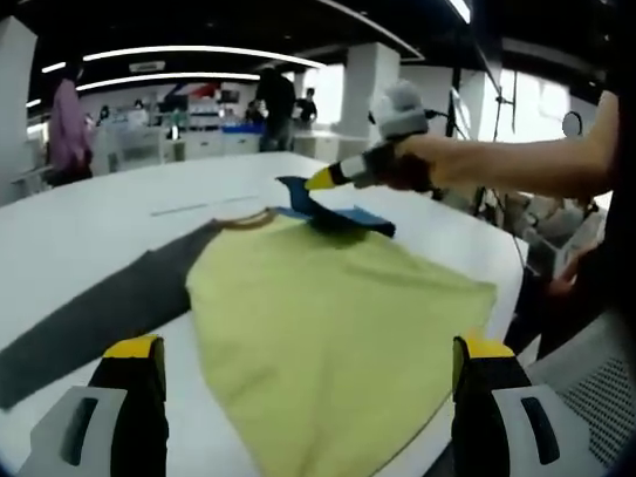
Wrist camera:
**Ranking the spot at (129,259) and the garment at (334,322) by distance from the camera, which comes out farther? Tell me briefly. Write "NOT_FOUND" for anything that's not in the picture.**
My answer is the spot at (129,259).

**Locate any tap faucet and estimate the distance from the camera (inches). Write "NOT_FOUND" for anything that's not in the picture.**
NOT_FOUND

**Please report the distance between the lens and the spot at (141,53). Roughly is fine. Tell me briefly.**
Roughly 126 inches.

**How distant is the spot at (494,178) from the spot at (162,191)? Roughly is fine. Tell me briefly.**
roughly 28 inches

